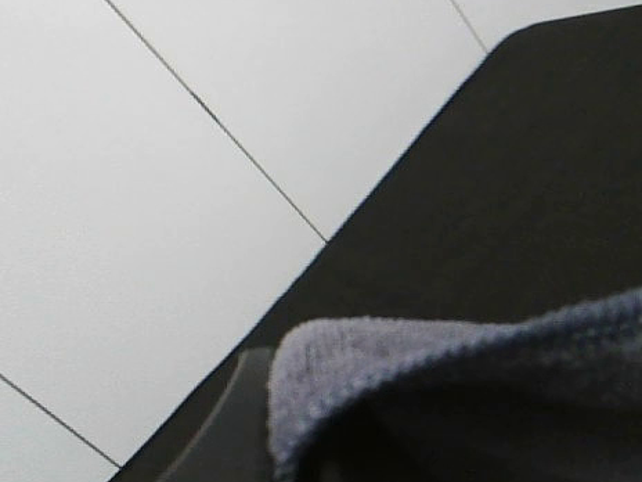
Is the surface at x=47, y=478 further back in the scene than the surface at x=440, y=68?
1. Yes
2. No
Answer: 2
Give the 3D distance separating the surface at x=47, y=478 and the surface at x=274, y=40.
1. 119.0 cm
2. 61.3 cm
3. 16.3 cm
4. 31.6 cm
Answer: 2
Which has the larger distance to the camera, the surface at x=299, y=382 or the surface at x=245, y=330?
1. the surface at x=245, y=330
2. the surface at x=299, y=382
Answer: 1
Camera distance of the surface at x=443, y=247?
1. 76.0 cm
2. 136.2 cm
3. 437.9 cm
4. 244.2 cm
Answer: 1
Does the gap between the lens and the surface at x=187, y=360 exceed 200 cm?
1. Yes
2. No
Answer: 2
